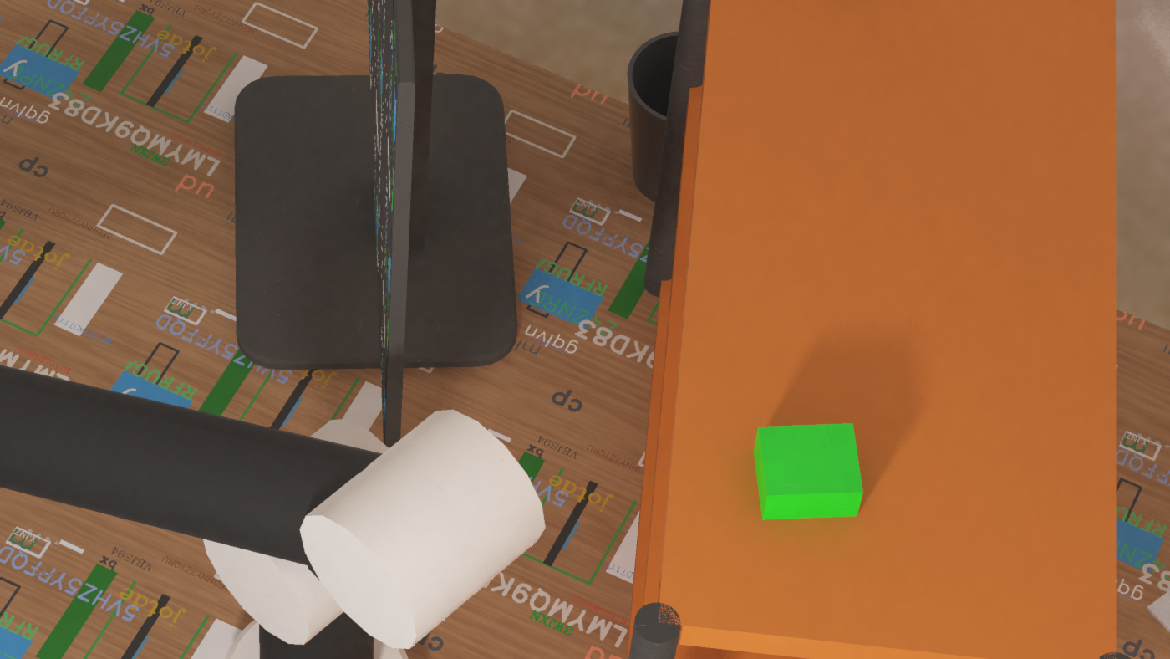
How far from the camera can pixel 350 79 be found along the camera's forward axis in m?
2.20

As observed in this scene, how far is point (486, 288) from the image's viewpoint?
2117 millimetres

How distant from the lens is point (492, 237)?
2.14m

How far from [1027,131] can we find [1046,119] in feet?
0.04

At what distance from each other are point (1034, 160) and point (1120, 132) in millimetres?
480

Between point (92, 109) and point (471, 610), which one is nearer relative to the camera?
point (471, 610)

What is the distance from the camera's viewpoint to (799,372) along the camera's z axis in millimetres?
1629

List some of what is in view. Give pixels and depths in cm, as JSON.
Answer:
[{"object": "block", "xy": [807, 471], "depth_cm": 157.4}]

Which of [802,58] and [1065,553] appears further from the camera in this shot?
[802,58]

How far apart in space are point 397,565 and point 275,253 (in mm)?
513

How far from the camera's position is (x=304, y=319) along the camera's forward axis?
209.6 cm

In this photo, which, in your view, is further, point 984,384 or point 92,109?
point 92,109

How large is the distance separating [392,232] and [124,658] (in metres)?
0.39

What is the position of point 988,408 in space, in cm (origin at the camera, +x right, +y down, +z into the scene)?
(18.9, 3.7, 162.5)

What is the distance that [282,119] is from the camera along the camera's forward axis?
2.18 metres

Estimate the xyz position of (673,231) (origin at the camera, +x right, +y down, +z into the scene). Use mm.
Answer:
(53, -59, 2078)

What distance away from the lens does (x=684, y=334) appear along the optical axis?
1.64m

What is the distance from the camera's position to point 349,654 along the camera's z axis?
6.089ft
